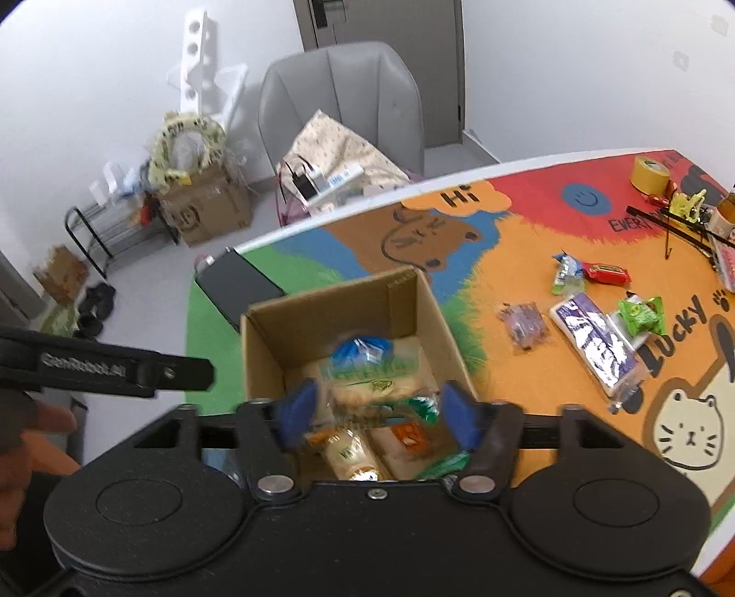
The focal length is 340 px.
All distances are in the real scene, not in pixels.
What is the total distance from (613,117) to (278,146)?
1101mm

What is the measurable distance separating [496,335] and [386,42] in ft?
5.931

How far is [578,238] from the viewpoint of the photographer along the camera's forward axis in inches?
16.82

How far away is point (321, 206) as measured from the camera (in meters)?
0.910

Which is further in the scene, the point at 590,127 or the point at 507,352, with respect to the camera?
the point at 590,127

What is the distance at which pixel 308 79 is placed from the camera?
839 mm

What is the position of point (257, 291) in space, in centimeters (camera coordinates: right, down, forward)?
(-15.4, -1.5, 42.1)

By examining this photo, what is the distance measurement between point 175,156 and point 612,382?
1762 mm

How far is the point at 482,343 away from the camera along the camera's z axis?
350 mm

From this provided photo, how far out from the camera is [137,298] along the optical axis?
5.117ft

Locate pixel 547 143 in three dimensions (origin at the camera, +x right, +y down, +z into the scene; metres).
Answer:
(0.747, -0.698, 1.253)

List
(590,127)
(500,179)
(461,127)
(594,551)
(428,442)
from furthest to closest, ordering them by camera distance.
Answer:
1. (461,127)
2. (590,127)
3. (500,179)
4. (428,442)
5. (594,551)

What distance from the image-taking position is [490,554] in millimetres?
39

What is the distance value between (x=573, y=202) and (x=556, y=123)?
3.234 ft

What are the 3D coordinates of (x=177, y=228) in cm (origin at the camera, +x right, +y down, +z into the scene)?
(-107.4, -40.0, 159.1)

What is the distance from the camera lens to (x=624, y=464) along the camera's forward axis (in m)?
0.053

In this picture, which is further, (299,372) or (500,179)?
(500,179)

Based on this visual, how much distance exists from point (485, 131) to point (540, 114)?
0.564 meters

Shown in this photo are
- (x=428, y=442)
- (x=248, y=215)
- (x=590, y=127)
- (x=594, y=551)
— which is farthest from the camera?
(x=248, y=215)

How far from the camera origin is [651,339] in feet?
1.032

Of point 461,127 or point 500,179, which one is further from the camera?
point 461,127

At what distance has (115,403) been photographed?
45.77 inches

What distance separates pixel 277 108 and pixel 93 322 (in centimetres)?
156.2
